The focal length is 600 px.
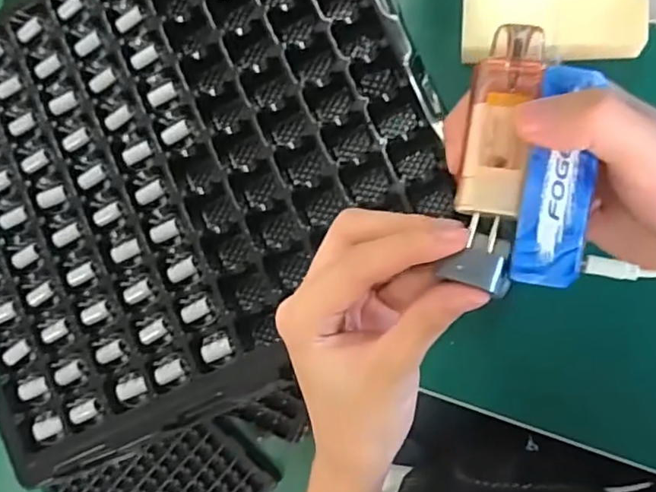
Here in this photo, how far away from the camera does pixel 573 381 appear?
0.418 meters

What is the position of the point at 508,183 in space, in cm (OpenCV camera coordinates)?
(6.6, -2.2, 21.6)

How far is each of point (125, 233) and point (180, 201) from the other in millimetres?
52

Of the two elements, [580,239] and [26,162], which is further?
[26,162]

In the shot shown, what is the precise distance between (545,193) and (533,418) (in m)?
0.260

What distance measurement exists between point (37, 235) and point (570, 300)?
40.3 centimetres

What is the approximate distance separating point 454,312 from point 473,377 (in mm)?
218

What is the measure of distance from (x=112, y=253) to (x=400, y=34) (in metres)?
0.261

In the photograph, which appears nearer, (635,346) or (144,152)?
(635,346)

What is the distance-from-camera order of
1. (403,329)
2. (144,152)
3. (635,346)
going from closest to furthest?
(403,329)
(635,346)
(144,152)

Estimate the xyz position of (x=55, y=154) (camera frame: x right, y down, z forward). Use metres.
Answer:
(-0.209, -0.068, 0.478)

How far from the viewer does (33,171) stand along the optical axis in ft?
1.566

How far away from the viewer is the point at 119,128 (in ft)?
1.554

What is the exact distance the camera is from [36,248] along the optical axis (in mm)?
469

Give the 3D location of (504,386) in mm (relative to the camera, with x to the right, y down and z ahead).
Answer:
(129, 103, 421)

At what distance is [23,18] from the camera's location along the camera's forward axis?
0.496m

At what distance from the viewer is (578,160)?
0.211 meters

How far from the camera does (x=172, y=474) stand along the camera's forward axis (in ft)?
3.956

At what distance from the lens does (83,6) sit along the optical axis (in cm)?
48.9

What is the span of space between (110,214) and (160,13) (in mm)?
157

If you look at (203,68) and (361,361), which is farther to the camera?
(203,68)

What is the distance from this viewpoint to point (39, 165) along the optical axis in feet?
1.574

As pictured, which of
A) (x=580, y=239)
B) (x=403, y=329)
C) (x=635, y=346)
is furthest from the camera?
(x=635, y=346)
